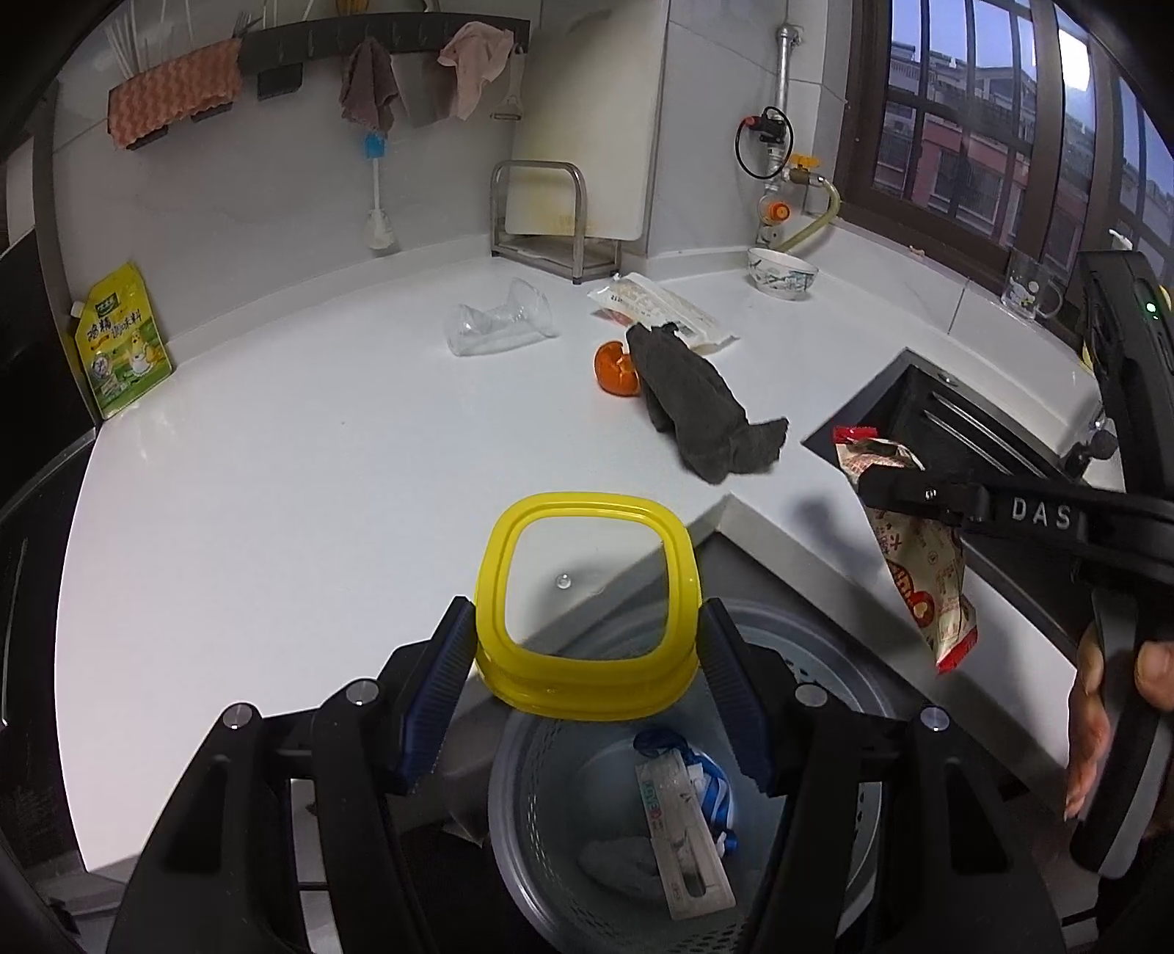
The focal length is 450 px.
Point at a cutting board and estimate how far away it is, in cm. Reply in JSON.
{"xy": [557, 220], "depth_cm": 53.7}
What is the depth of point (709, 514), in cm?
27.5
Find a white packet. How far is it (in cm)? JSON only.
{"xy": [681, 838], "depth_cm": 31.9}
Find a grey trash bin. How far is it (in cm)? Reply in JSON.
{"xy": [557, 828], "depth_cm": 35.8}
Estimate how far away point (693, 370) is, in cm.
30.0
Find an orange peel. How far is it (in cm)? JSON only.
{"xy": [615, 368], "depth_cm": 33.7}
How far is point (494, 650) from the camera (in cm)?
11.2
